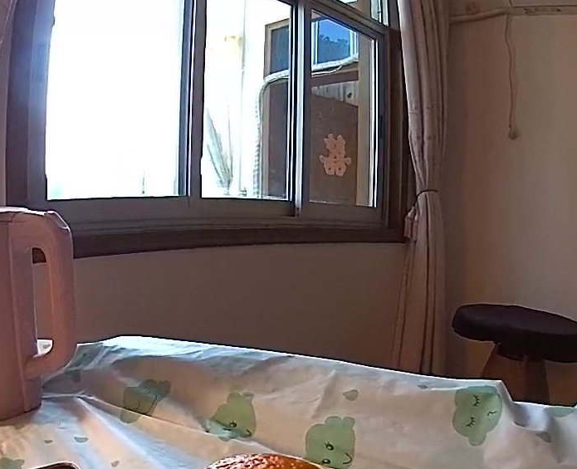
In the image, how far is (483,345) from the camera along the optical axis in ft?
7.475

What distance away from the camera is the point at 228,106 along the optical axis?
179.9 centimetres

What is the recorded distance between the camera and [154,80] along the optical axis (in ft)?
5.080

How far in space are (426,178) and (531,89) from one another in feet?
2.508

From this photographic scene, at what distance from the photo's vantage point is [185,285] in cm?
152.6

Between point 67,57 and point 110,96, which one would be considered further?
point 110,96

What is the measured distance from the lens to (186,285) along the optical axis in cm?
152.6

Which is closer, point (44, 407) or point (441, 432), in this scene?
point (441, 432)

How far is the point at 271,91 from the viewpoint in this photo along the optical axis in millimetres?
1964

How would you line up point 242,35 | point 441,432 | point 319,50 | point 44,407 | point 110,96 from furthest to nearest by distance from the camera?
point 319,50 → point 242,35 → point 110,96 → point 44,407 → point 441,432

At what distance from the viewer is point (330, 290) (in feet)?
6.688

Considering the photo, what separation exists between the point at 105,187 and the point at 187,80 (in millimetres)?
453

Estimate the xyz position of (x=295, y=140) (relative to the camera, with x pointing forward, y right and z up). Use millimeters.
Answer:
(2002, 32, 375)

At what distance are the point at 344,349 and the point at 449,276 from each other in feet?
2.660

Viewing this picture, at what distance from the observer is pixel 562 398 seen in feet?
7.013

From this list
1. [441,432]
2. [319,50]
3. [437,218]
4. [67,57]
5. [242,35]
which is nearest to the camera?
[441,432]

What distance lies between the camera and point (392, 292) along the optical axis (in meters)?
2.378

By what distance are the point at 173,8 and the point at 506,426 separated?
1.630 metres

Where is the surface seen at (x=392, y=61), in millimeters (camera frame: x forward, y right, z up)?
(2397, 506, 879)

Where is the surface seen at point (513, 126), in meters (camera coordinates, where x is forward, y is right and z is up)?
(2.388, 1.122, 0.604)

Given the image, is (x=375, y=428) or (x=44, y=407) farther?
(x=44, y=407)

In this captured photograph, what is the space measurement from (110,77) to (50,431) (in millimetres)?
1256

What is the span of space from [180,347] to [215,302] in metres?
1.107
